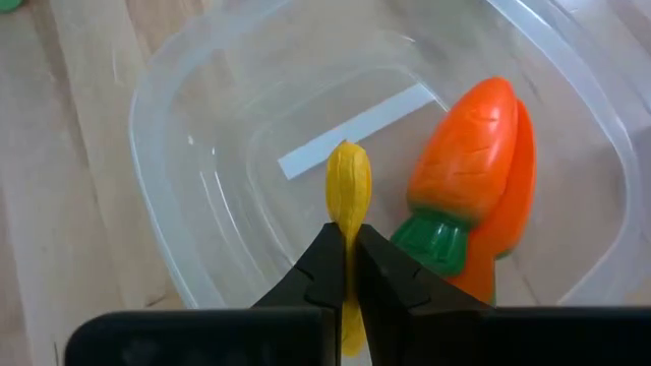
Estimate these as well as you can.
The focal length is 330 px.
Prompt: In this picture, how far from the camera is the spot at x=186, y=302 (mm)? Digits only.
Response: 156

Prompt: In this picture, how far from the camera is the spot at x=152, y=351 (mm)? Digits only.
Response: 35

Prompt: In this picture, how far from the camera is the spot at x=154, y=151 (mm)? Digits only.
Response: 177

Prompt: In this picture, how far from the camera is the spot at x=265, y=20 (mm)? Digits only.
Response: 193

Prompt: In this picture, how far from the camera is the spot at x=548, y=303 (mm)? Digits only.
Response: 147

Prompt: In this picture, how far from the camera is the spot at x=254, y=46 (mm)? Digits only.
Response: 188

